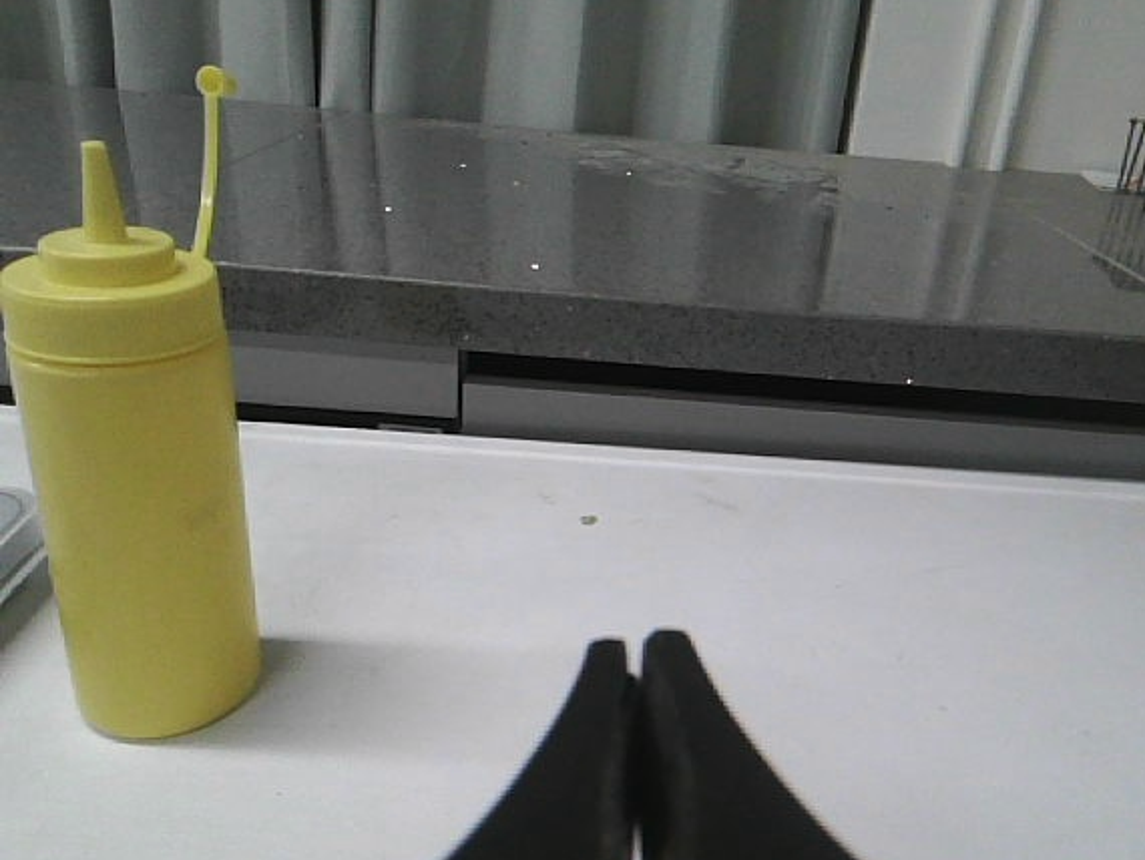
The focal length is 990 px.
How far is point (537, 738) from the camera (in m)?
0.372
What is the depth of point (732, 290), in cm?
59.4
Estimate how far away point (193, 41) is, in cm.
110.3
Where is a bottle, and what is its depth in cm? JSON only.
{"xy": [113, 314], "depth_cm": 28.5}
